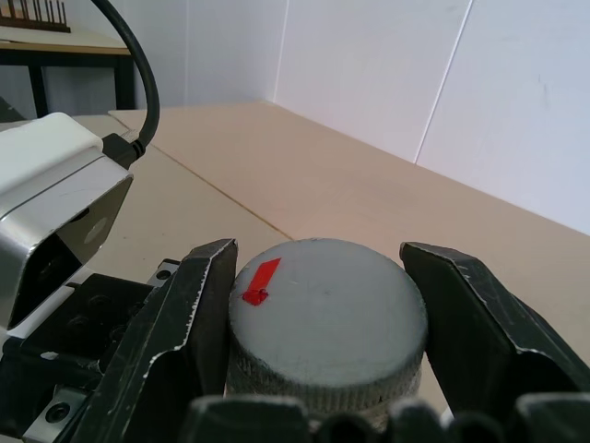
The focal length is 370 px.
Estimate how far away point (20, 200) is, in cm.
8.7
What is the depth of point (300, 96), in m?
0.81
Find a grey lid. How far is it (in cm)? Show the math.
Pixel: (338, 323)
Edges: (229, 314), (425, 320)
Apparent size = sqrt((425 - 229)**2 + (320 - 314)**2) = 196 px
Actual size ~ 4.4 cm
Distance from the camera = focal length * actual size / apparent size = 370 * 4.4 / 196 = 8.3 cm
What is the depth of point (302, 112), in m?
0.82
